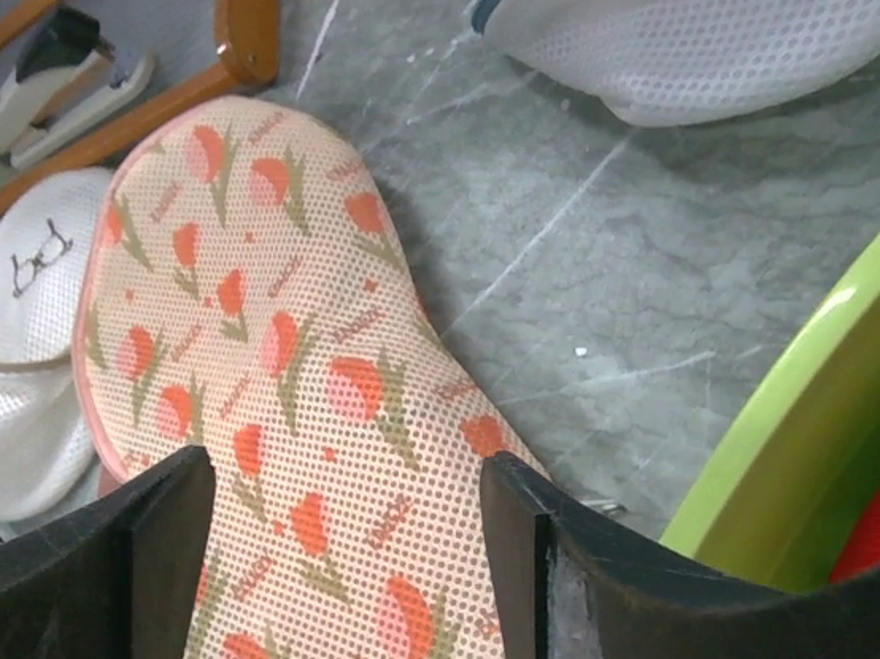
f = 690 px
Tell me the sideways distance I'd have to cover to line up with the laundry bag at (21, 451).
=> Approximately 21.4 cm left.
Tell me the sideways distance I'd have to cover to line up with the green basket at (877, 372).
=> Approximately 12.9 cm right.
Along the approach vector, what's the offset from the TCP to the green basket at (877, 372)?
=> Around 2.7 cm to go.
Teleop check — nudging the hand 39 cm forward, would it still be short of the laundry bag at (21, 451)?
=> No.
